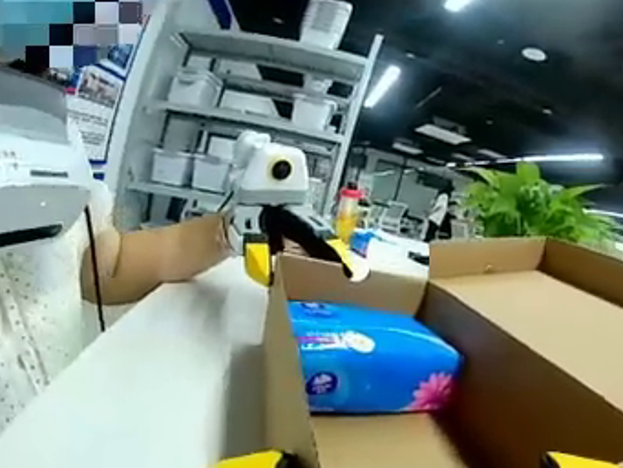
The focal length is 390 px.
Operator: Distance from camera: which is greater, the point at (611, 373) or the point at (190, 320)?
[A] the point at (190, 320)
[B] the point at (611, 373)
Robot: [A]
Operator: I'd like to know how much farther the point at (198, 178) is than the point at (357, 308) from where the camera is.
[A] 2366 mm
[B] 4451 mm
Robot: [A]
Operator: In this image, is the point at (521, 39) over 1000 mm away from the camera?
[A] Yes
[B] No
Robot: [A]
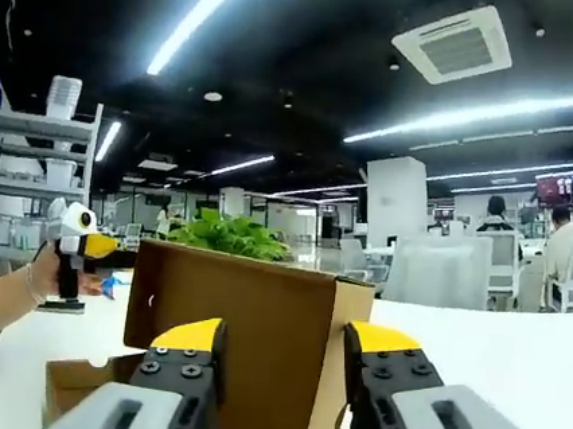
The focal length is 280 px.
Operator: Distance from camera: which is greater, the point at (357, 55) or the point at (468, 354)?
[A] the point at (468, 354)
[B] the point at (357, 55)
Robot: [B]
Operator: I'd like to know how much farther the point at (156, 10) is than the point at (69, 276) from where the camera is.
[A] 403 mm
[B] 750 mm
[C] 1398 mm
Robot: [C]
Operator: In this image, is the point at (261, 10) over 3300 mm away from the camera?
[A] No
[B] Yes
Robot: [A]
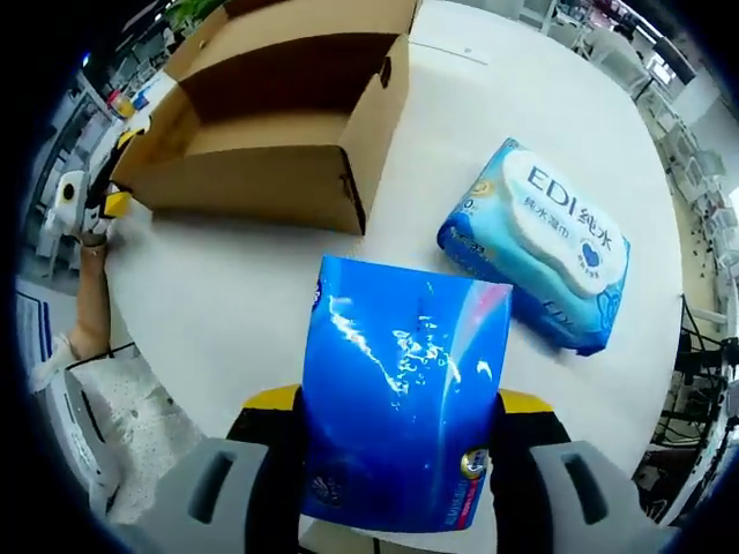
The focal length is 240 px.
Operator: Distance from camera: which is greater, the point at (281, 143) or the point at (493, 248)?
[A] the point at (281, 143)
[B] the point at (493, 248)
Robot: [A]
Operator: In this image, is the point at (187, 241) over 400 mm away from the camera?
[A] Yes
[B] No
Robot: [B]
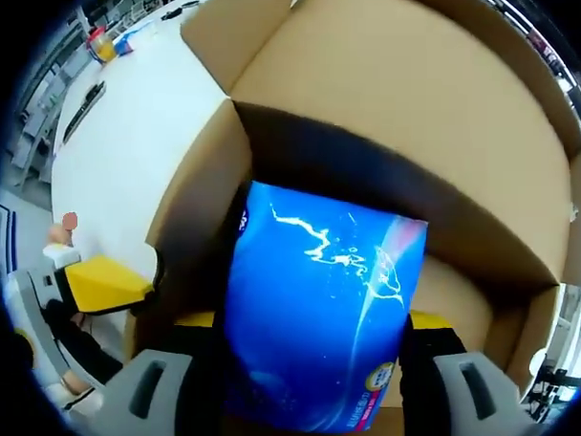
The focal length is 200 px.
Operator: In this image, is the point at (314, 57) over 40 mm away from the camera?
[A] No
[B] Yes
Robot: [B]
